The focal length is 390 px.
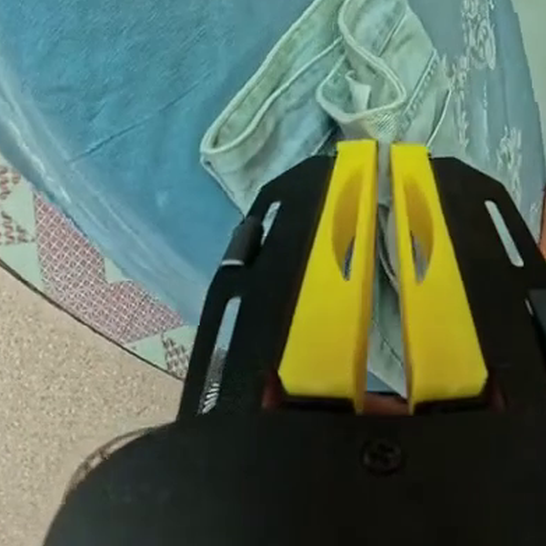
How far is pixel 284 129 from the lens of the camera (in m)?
0.240

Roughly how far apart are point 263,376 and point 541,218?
4.151 feet

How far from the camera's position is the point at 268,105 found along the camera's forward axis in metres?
0.224

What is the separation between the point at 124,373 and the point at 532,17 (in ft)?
4.263

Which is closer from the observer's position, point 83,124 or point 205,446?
point 205,446

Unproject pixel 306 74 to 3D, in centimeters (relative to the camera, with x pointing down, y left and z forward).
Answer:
(-13.1, -1.8, 24.1)

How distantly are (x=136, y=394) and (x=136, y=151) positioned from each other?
0.823m

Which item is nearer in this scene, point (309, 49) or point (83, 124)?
point (83, 124)

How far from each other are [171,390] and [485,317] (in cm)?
98.1

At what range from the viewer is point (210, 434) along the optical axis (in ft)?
0.206

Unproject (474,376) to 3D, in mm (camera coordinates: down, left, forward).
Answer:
(20, -34, 64)

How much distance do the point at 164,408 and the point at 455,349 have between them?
0.983 meters

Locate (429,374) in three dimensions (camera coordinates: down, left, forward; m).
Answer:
(0.019, -0.026, 0.066)

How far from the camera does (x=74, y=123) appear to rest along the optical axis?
16.4 centimetres

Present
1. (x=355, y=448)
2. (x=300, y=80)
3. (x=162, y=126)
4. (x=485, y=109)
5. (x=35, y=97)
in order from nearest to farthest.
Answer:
(x=355, y=448), (x=35, y=97), (x=162, y=126), (x=300, y=80), (x=485, y=109)

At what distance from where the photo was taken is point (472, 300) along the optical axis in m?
0.072

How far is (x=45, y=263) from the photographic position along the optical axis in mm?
726

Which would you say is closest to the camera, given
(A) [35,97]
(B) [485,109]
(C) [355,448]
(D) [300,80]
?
(C) [355,448]

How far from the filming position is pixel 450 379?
0.212 ft

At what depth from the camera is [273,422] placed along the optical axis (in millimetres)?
63

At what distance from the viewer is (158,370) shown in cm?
93.1

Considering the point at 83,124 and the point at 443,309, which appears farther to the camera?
the point at 83,124

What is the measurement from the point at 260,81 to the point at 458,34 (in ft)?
1.415
